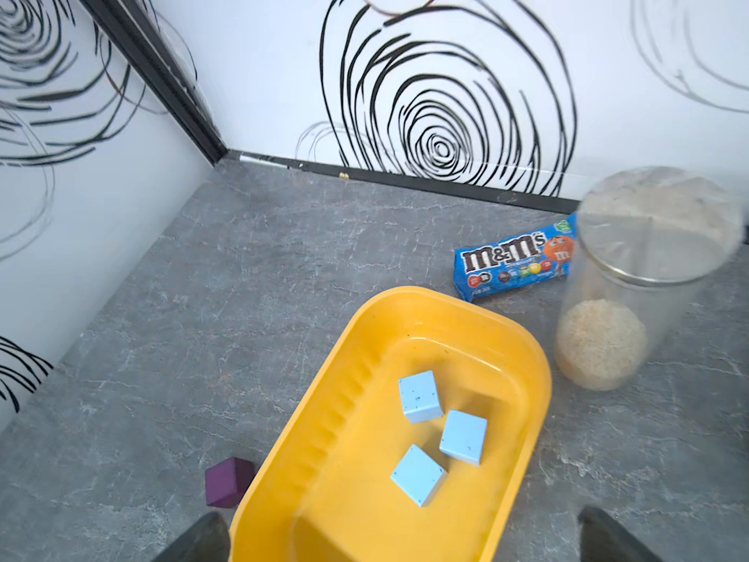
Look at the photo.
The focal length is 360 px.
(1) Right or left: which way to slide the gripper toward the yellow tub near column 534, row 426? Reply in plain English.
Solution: With respect to the fingers, the yellow tub near column 534, row 426 is located on the right.
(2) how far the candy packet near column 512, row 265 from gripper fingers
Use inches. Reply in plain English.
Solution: The candy packet near column 512, row 265 is located 11.6 inches from the end effector's fingertips.
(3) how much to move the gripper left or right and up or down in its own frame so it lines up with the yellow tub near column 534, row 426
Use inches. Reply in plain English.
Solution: The alignment correction needed for the yellow tub near column 534, row 426 in the tool frame is 3.2 inches to the right and 2.8 inches down.
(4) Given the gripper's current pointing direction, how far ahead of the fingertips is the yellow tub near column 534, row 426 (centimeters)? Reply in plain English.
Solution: Ignoring sideways offset, the yellow tub near column 534, row 426 is ahead of the fingertips along the gripper's axis by 11.5 centimeters.
